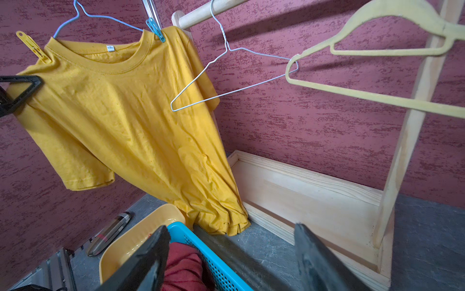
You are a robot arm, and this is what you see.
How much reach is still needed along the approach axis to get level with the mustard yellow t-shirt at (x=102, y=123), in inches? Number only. 11.8
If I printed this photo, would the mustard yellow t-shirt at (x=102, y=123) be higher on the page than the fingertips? yes
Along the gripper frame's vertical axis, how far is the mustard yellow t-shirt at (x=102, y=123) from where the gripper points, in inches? down by 1.9
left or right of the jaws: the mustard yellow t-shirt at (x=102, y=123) left
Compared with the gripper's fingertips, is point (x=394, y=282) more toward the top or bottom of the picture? bottom
